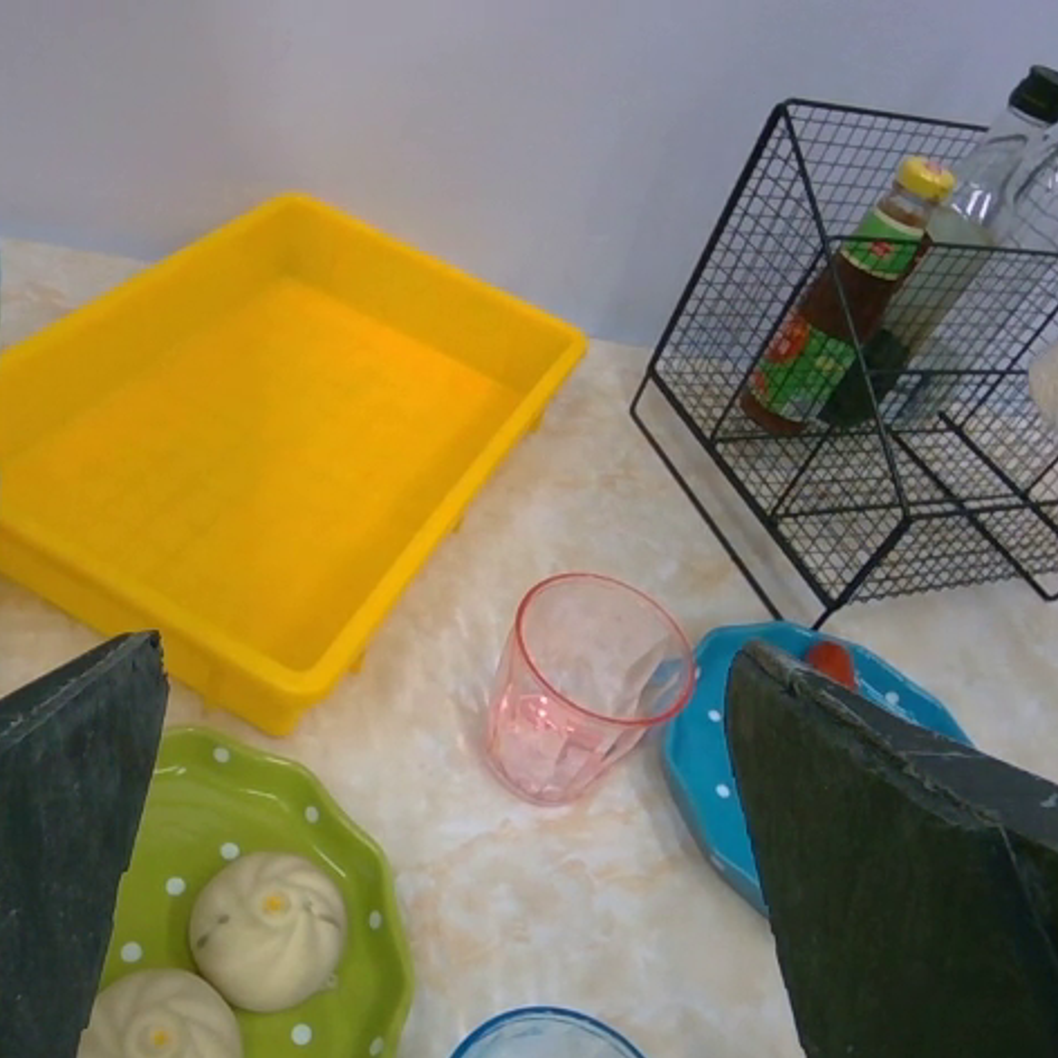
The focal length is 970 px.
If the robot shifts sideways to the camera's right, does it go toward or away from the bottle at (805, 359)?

Toward

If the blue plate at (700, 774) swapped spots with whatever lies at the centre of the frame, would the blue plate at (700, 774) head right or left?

Left

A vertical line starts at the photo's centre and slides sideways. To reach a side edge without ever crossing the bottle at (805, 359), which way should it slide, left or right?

Left

